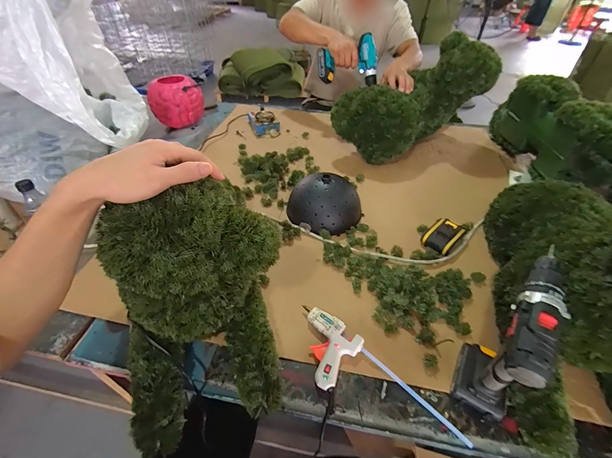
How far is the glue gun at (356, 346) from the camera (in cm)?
49.4
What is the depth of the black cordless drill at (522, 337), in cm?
44.5
